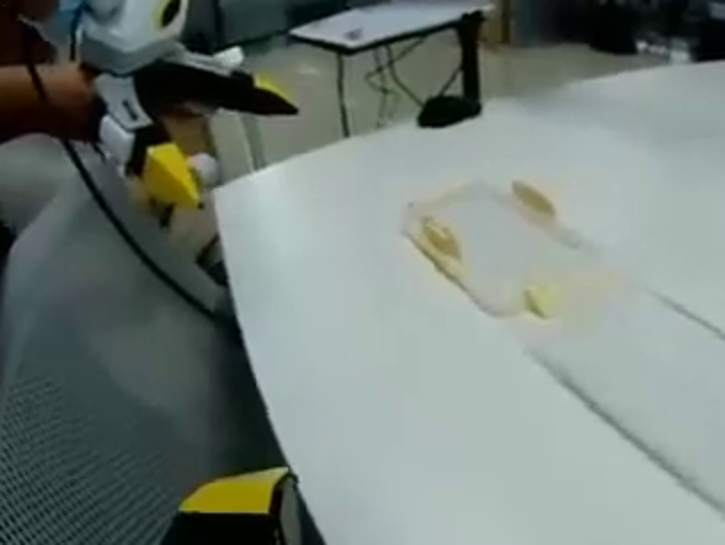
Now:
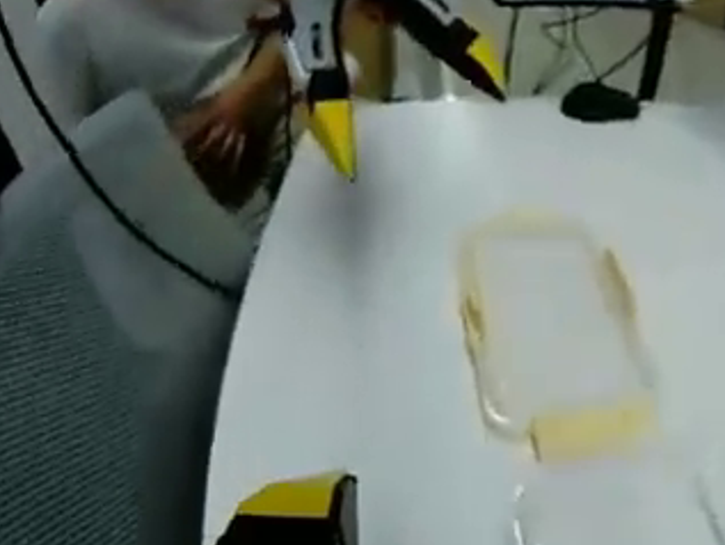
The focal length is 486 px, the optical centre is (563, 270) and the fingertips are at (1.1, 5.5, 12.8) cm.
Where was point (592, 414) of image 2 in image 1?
[560, 282]
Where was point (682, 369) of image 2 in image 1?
[607, 239]
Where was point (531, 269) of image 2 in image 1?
[461, 217]
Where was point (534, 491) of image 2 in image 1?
[550, 335]
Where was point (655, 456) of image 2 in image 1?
[620, 291]
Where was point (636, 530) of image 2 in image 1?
[639, 335]
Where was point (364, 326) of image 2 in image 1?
[351, 290]
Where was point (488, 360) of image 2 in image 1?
[465, 275]
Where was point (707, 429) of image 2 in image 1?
[650, 266]
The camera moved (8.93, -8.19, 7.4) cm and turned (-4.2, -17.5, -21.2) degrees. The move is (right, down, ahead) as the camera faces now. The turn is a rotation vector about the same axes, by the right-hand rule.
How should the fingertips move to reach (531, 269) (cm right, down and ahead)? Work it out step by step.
In image 1: (461, 217)
Lens distortion: small
With the camera's turn undone = (461, 217) rotated by (4.2, 17.5, 21.2) degrees = (640, 176)
Parallax in x = 640 - 531 = 109 px
Pixels from centre = 640 - 563 = 77 px
Depth = (focal length × move right - pixels from centre × move ahead) / parallax = (486 × 8.93 - 77 × 7.4) / 109 = (4339.98 - 569.8) / 109 = 3770.18 / 109 = 34.6 cm
Right of the camera = (x - centre x) × depth / focal length = (531 - 563) × 34.6 / 486 = -2.3 cm
Down from the camera = (y - centre y) × depth / focal length = (269 - 270) × 34.6 / 486 = -0.1 cm
From the fingertips = (right, down, depth) - fingertips = (-2.3, -0.1, 34.6) - (1.1, 5.5, 12.8) = (-3.4, -5.6, 21.8) cm
Is that point where the fingertips would close? no
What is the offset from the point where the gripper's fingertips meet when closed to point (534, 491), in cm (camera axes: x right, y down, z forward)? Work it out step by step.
In image 1: (550, 335)
Lens distortion: too large to triangulate
Depth by eye ≈ 23.2 cm
Right of the camera ≈ -1.5 cm
Down from the camera ≈ 11.4 cm
From the fingertips = (right, down, depth) - fingertips = (-1.5, 11.4, 23.2) - (1.1, 5.5, 12.8) = (-2.6, 5.9, 10.4) cm
Is that point where the fingertips would close? no
